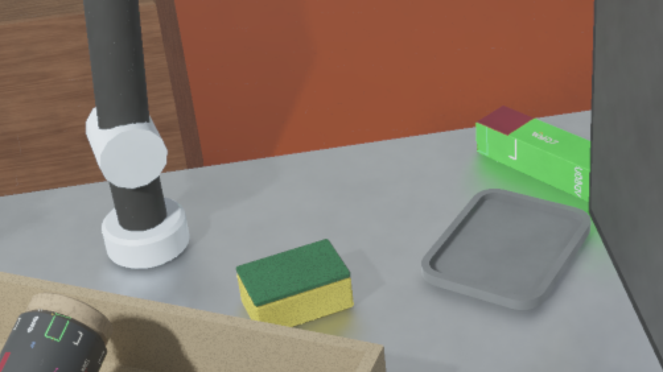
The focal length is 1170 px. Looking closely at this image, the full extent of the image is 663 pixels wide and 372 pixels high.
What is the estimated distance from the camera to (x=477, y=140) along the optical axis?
125.5 centimetres

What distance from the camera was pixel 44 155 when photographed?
232.3cm

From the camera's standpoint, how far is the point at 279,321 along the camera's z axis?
41.17 inches

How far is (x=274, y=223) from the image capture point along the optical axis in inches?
46.92

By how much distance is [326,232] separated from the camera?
3.838ft

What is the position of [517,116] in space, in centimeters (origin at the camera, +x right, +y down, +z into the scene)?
(19.9, -7.4, 124.4)

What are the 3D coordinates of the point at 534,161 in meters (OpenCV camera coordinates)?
(0.210, -0.025, 1.202)

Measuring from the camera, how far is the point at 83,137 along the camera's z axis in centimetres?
231.3

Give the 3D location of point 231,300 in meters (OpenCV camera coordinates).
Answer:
(-0.093, 0.106, 1.097)

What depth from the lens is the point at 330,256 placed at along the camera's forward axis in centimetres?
107.0

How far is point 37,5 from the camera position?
220.9 centimetres

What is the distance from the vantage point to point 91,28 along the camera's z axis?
1.030m
